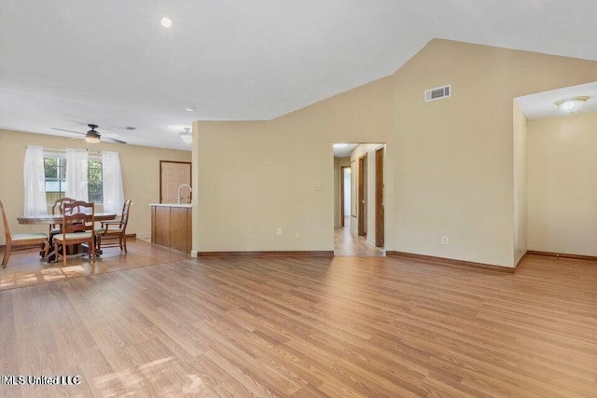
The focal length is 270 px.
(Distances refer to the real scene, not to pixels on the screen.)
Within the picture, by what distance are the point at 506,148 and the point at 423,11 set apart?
7.25 feet

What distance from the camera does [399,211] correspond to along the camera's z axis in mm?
4883

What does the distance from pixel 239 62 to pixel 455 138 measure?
3386mm

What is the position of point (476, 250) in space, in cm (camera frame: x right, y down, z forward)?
(267, 77, 410)

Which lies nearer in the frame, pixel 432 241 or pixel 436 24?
pixel 436 24

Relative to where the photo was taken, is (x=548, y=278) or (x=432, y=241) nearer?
(x=548, y=278)

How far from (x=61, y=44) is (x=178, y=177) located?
592 centimetres

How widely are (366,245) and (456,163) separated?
2.56m

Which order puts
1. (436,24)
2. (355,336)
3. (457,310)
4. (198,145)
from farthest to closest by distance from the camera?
(198,145) → (436,24) → (457,310) → (355,336)

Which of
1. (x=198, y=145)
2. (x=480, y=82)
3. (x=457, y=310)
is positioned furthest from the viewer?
(x=198, y=145)

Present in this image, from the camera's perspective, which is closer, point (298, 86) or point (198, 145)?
point (298, 86)

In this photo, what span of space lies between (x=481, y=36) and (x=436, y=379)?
3.90 m

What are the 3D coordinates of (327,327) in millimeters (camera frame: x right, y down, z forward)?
(248, 1086, 2305)

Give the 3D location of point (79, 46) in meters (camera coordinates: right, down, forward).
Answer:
(-2.15, -1.51, 2.69)

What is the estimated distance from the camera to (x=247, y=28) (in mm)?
2680

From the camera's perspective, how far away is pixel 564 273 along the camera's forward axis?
151 inches

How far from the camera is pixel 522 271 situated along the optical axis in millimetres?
3912

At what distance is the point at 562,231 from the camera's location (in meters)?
4.77

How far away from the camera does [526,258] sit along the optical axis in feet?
15.3

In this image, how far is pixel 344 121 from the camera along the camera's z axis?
4.99 m

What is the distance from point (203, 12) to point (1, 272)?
459cm

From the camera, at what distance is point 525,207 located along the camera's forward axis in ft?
16.0

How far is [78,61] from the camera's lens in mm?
2928
